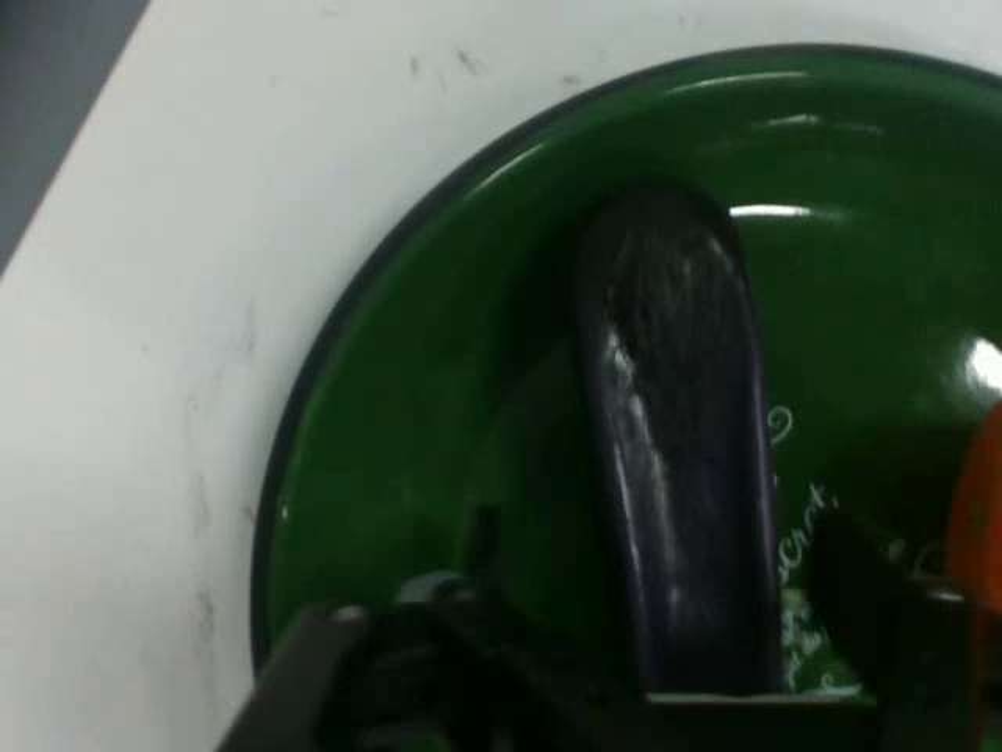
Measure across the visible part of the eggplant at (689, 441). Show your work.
Real size: about 3.4 cm
Edges: (599, 453), (767, 431)
Size in pixels = sqrt((767 - 599)^2 + (453 - 431)^2) = 169 px
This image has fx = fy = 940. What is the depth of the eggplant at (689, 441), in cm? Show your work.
Depth = focal length * real size / size in pixels = 940 * 3.4 / 169 = 18.9 cm
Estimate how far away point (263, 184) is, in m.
0.236
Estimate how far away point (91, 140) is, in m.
0.242
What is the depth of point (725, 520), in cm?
18.9
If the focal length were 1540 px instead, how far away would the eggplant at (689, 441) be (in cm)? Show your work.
Depth = focal length * real size / size in pixels = 1540 * 3.4 / 169 = 31.0 cm
